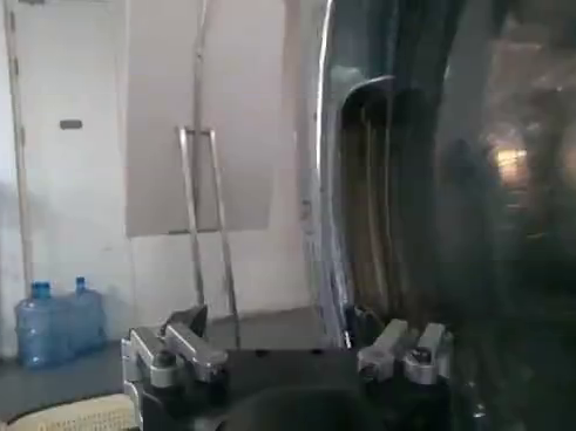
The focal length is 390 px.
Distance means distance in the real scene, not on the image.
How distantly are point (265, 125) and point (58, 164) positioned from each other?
86.51 inches

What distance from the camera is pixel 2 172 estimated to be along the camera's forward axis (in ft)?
8.948

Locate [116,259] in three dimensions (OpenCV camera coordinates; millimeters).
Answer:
(-1353, 346, 2975)

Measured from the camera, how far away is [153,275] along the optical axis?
3.073 m

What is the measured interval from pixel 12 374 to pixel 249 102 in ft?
6.935

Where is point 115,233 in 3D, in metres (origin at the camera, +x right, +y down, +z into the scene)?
(-1.370, 0.144, 2.997)

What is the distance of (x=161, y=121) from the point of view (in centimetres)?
123.2

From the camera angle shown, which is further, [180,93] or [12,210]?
[12,210]

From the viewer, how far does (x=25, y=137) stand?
2.822m

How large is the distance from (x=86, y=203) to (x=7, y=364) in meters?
1.229

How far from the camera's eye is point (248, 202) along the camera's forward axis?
154.3 centimetres

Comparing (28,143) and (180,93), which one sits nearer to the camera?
(180,93)

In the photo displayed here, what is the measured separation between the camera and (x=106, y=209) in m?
2.991

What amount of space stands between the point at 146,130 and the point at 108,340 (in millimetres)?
2156

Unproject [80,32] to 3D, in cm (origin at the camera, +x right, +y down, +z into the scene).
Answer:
(-169.3, -149.4, 307.0)

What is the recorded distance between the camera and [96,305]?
2711 millimetres

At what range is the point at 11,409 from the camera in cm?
162.3

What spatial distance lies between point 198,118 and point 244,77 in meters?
0.223

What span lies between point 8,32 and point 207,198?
273.8 centimetres

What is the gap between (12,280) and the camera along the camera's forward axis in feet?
8.684

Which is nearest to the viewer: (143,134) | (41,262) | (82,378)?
(143,134)

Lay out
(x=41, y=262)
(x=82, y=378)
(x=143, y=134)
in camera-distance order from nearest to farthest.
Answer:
(x=143, y=134) < (x=82, y=378) < (x=41, y=262)
